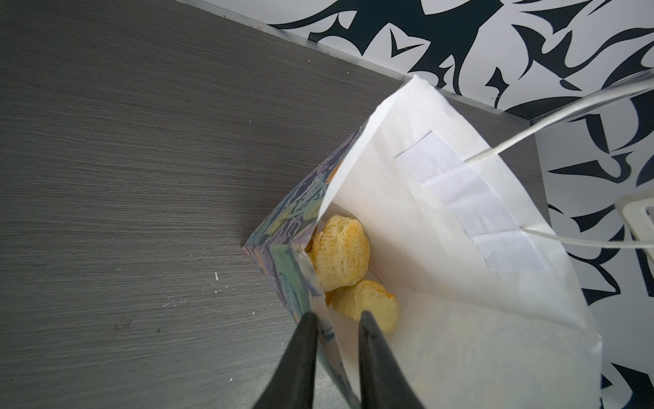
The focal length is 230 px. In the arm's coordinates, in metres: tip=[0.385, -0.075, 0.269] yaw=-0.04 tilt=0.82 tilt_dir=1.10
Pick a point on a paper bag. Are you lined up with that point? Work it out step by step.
Paper bag: pixel (496, 341)
Going straight down, the gripper lands at: (330, 328)
Gap right in the image ~ 0.165 m
Gap up in the image ~ -0.033 m
Image right, in the arm's axes = (cos(yaw), sin(yaw)) = (cos(-0.04), sin(-0.04)) = (0.999, -0.040)
Image up, in the arm's axes = (-sin(yaw), cos(yaw)) = (0.040, 0.999)
Move = gap right * image right + gap up * image up = 0.165 * (0.999, -0.040) + (-0.033) * (0.040, 0.999) = (0.164, -0.040) m
New position = tip + move = (0.385, -0.075) + (0.164, -0.040) = (0.549, -0.115) m
Length of the move = sqrt(0.164**2 + (-0.040)**2) = 0.169 m
Lined up (within 0.02 m)? 0.169 >= 0.02, so no
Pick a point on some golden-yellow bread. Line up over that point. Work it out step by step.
Golden-yellow bread: pixel (362, 294)
Going straight down, the gripper lands at: (330, 328)
Gap right in the image ~ 0.083 m
Gap up in the image ~ -0.003 m
Image right, in the arm's axes = (cos(yaw), sin(yaw)) = (cos(-0.04), sin(-0.04)) = (0.999, -0.040)
Image up, in the arm's axes = (-sin(yaw), cos(yaw)) = (0.040, 0.999)
Move = gap right * image right + gap up * image up = 0.083 * (0.999, -0.040) + (-0.003) * (0.040, 0.999) = (0.083, -0.006) m
New position = tip + move = (0.385, -0.075) + (0.083, -0.006) = (0.468, -0.081) m
Length of the move = sqrt(0.083**2 + (-0.006)**2) = 0.083 m
Lined up before the move (within 0.02 m)? 0.083 >= 0.02, so no
